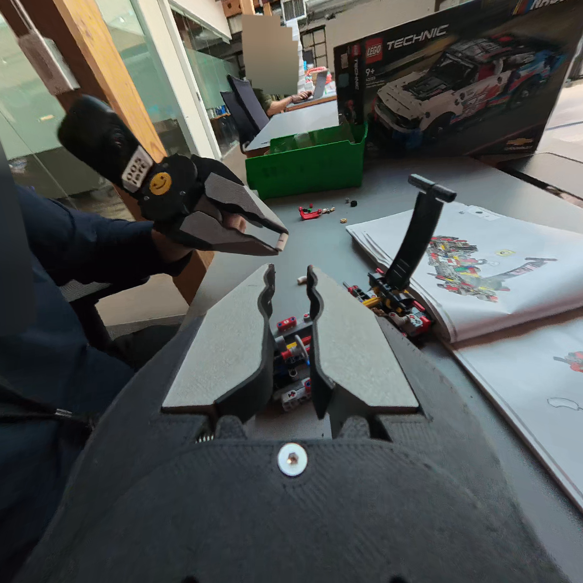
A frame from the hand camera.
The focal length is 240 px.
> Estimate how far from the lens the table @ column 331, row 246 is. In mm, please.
Depth: 412 millimetres.
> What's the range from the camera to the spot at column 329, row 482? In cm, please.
About 4.7 centimetres from the camera.
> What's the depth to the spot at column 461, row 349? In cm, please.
About 22.7 centimetres.
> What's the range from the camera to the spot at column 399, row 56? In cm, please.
The spot at column 399, row 56 sits about 54.8 centimetres away.
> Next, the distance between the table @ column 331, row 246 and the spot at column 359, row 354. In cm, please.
My estimate is 35.0 centimetres.
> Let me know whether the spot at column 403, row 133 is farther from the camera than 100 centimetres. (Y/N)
N
